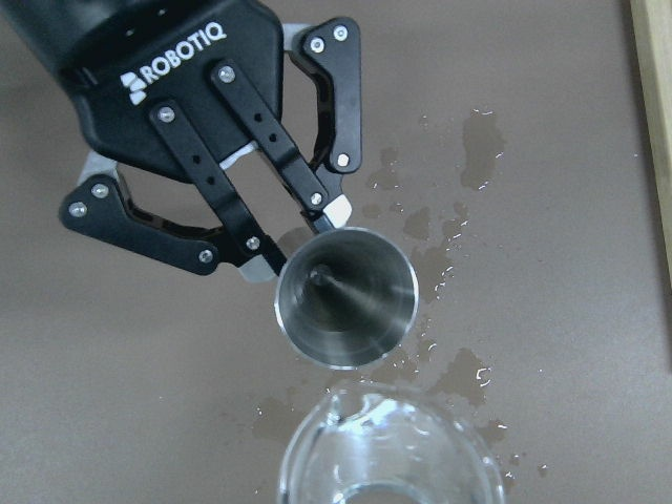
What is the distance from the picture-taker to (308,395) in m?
0.35

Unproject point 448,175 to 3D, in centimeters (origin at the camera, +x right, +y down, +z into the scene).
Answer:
(8.5, -5.7, 36.8)

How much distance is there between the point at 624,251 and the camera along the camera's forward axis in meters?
0.37

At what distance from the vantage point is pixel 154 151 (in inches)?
7.36

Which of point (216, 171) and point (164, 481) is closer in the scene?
point (216, 171)

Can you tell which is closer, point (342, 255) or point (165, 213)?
point (342, 255)

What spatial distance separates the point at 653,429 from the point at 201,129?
38.8 centimetres

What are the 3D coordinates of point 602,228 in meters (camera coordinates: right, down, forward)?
(0.203, -0.017, 0.372)

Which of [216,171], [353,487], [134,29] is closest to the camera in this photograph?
[134,29]

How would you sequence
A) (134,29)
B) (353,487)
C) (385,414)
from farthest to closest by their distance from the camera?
(385,414)
(353,487)
(134,29)

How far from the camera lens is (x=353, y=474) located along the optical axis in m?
0.34

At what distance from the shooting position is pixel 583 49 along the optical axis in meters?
0.38

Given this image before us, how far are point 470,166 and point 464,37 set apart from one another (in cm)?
10.0

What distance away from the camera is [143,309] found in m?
0.35

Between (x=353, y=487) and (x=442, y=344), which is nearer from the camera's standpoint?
(x=353, y=487)

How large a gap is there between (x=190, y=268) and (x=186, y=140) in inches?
2.05

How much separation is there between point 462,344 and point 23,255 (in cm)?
32.7

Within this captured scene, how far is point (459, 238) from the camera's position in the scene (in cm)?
36.6

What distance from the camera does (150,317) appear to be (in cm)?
35.2

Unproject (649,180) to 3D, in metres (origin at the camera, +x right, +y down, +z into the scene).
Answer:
(0.242, -0.055, 0.375)

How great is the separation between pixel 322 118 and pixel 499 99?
212 mm

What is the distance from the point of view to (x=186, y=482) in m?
0.35

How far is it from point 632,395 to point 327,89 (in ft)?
1.09
